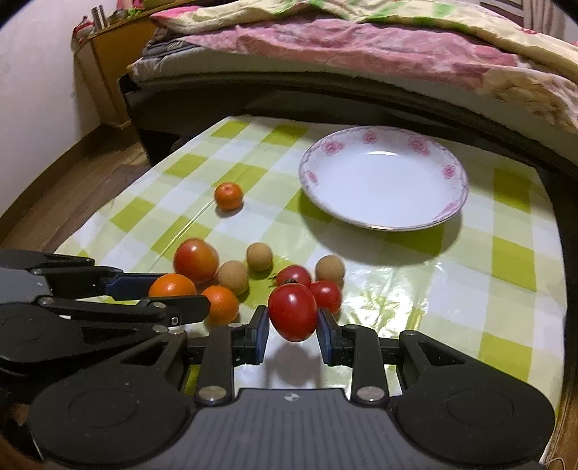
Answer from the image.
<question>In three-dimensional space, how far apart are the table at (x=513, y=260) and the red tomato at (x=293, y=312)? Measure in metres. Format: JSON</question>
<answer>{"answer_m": 0.230}</answer>
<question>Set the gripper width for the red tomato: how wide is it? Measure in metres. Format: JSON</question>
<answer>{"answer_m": 0.024}</answer>
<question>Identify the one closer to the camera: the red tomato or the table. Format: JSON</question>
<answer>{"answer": "red tomato"}</answer>
